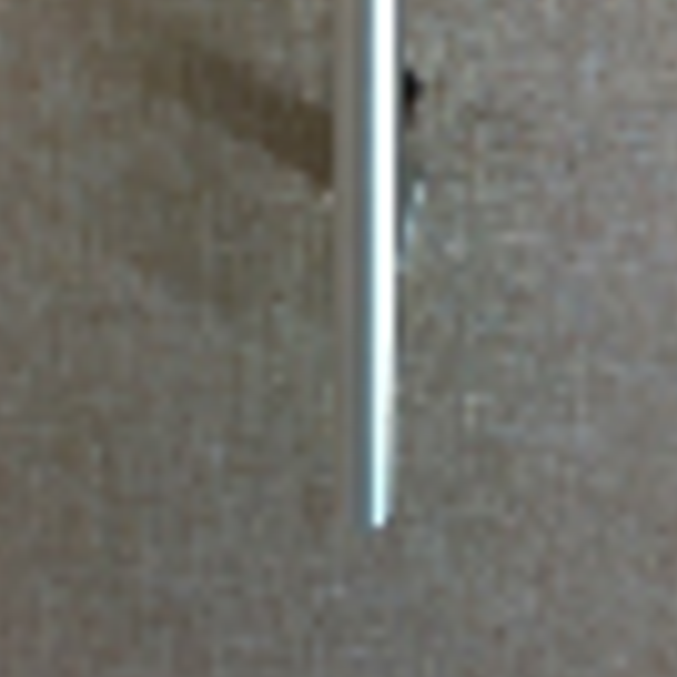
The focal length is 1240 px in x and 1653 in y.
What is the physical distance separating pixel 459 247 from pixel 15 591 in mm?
122

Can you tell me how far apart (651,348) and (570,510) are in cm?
3.1

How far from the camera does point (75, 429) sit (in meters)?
0.265

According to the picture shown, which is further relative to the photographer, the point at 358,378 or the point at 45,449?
the point at 45,449

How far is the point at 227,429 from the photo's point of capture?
0.259 metres

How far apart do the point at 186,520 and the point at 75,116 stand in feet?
0.235

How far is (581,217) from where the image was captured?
23.0 cm

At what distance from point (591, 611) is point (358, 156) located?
0.102 m

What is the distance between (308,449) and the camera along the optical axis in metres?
0.258

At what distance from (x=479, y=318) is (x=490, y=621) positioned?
0.055 m

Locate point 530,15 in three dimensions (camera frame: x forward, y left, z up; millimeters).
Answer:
(218, -33, 42)

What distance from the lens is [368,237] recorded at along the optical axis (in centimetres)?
20.4

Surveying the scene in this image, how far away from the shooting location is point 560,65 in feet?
0.724

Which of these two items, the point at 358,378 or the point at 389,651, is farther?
the point at 389,651

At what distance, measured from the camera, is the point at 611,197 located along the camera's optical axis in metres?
0.228

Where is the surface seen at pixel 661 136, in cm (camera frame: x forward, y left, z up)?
(22.3, -5.6, 2.6)

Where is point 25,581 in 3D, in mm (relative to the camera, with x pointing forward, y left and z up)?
(283, 72, -42)

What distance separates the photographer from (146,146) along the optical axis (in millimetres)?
238

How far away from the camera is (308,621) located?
0.275 m

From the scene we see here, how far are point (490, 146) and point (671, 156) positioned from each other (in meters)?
0.031
